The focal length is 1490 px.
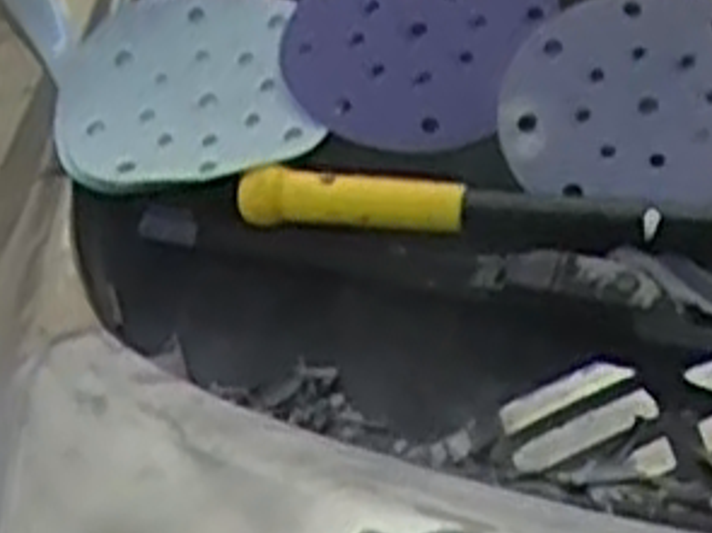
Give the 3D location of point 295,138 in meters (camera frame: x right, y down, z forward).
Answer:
(-0.029, -0.062, 0.720)

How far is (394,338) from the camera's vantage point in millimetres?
685

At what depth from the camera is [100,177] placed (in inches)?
29.22

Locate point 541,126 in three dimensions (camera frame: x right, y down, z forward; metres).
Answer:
(0.089, -0.067, 0.710)

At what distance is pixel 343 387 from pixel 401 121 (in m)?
0.134

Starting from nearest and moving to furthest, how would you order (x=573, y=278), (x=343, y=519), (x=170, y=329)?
1. (x=343, y=519)
2. (x=573, y=278)
3. (x=170, y=329)

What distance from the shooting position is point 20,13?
3.250 feet

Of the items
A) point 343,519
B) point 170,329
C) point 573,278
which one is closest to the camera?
point 343,519

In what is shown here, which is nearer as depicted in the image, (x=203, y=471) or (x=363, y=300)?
(x=203, y=471)

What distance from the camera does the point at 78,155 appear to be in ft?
2.468

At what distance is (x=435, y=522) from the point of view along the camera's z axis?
0.545 meters

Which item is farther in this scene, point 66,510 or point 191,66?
point 191,66

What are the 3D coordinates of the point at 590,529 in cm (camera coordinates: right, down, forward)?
(8.4, 9.4, 52.9)

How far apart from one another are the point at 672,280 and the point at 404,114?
15.9cm

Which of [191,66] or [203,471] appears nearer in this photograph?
[203,471]

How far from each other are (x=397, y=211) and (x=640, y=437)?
0.157 m

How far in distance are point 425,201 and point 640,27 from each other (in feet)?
0.458

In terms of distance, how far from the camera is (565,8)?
73.4 cm

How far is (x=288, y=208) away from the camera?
716 millimetres

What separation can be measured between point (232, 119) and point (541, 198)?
0.164 metres

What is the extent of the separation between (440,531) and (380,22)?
0.292 metres

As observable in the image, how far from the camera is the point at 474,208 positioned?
691mm

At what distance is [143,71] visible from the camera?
758mm
